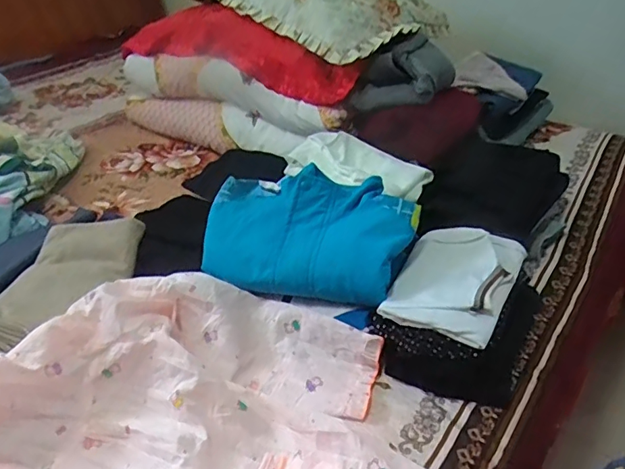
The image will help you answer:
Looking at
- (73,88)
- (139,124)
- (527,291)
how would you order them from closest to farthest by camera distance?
1. (527,291)
2. (139,124)
3. (73,88)

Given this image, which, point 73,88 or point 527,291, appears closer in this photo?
point 527,291

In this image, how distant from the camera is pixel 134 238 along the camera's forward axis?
0.792 metres

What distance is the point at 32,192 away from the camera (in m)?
1.053

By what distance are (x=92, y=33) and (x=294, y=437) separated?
203.8 centimetres

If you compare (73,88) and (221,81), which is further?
(73,88)

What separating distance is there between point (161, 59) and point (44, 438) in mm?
961

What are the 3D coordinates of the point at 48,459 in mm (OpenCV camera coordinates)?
(-311, 264, 585)

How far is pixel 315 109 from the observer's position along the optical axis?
104.2cm

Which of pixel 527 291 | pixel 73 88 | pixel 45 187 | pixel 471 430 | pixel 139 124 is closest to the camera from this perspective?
pixel 471 430

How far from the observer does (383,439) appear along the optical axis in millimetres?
581

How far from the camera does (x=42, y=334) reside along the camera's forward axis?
0.607 meters

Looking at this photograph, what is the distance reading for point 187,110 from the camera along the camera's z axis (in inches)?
48.92

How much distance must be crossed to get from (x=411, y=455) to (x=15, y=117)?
1.524 meters

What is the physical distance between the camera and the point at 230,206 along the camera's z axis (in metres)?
0.779

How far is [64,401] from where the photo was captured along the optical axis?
59.8 centimetres

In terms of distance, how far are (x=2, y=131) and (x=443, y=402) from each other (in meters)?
1.130

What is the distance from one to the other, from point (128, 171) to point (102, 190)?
96 mm

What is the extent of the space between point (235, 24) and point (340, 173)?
49.1cm

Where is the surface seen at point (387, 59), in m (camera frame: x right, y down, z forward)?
(0.159, -0.372, 1.055)

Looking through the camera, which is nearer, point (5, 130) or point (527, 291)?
point (527, 291)

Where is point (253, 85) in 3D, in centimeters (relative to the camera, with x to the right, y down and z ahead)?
(-13.1, -33.2, 110.7)

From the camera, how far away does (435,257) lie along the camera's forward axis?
725 mm
